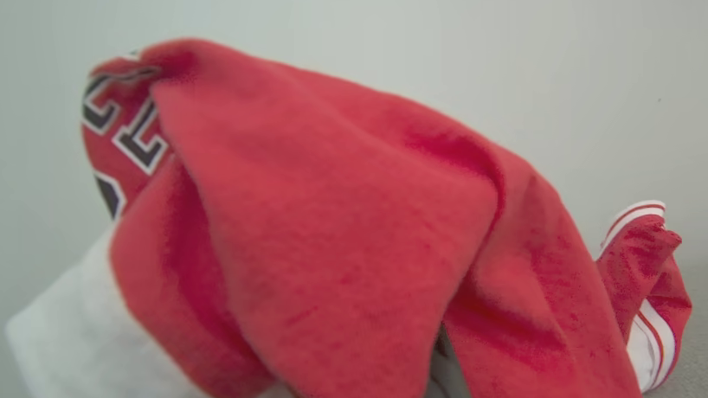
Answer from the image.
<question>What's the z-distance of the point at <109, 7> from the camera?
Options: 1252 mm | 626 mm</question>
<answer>626 mm</answer>
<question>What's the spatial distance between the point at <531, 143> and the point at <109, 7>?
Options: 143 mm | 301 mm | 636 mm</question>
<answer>636 mm</answer>
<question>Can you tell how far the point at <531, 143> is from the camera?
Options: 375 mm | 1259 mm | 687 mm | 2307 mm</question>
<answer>687 mm</answer>
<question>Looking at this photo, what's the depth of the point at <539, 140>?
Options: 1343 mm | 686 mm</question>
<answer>686 mm</answer>
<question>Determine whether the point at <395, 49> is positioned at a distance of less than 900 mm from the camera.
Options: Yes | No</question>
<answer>Yes</answer>
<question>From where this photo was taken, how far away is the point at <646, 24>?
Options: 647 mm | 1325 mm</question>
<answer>647 mm</answer>
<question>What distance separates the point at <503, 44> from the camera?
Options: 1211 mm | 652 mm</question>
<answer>652 mm</answer>
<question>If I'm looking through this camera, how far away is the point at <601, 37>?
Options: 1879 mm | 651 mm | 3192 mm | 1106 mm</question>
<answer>651 mm</answer>
